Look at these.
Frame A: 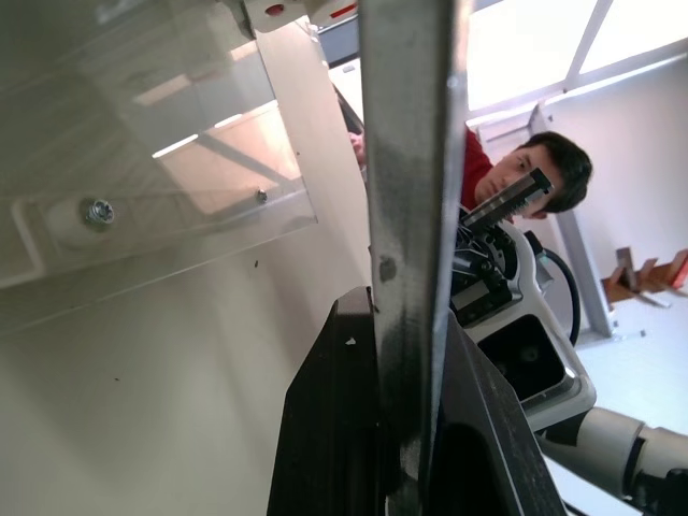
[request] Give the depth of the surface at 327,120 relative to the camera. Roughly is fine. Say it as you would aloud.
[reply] twenty-one inches
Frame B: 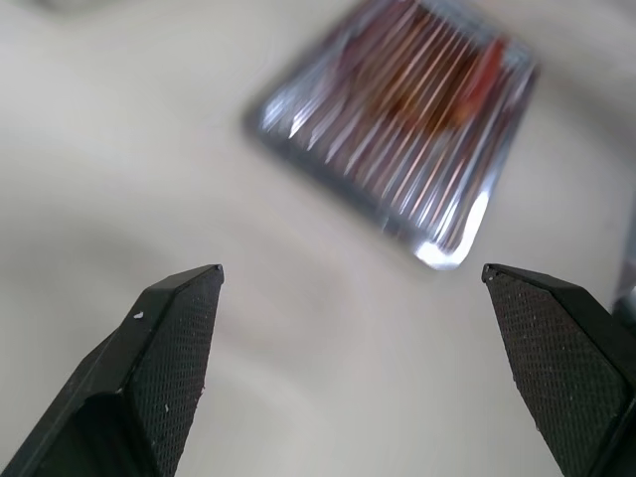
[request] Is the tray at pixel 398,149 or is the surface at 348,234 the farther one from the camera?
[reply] the tray at pixel 398,149
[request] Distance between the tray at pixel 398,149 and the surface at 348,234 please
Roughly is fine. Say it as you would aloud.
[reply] three inches
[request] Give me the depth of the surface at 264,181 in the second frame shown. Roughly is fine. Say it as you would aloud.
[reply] eight inches
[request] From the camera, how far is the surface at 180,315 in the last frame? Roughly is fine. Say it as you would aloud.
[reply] three inches
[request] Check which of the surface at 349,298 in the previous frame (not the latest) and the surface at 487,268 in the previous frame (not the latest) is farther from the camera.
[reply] the surface at 487,268 in the previous frame (not the latest)
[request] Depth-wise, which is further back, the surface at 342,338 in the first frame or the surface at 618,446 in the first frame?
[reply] the surface at 618,446 in the first frame
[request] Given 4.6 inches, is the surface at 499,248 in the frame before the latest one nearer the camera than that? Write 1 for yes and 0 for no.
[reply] 0
